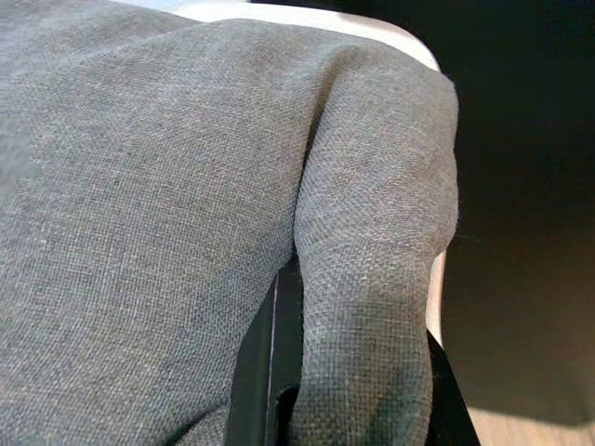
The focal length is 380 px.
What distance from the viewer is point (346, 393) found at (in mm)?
62

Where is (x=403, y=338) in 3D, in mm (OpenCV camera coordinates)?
(17, 20, 62)

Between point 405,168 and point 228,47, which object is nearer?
point 405,168

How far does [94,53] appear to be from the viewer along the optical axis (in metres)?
0.121

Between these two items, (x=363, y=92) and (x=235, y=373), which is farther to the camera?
(x=363, y=92)

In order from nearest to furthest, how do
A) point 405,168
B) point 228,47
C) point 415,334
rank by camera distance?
point 415,334
point 405,168
point 228,47

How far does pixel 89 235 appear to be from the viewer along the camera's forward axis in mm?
87

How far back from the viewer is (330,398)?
0.062 meters

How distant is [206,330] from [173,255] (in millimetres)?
19

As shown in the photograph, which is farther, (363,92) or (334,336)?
(363,92)

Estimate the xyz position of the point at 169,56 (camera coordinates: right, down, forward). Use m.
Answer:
(-0.041, -0.053, 0.122)

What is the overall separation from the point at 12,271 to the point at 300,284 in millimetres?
64

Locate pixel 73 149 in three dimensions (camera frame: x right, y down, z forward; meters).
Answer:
(-0.058, -0.018, 0.097)

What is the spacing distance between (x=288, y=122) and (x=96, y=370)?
7.6cm

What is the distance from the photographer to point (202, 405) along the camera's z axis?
0.081 meters

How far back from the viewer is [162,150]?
9.8 centimetres

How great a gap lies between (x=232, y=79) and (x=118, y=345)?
8.1 centimetres

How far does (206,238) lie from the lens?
0.296 ft

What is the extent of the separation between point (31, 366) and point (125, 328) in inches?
0.70

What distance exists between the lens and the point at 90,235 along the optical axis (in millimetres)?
87

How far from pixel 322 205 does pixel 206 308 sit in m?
0.035

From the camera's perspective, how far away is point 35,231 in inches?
3.42

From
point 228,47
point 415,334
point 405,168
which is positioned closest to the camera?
point 415,334
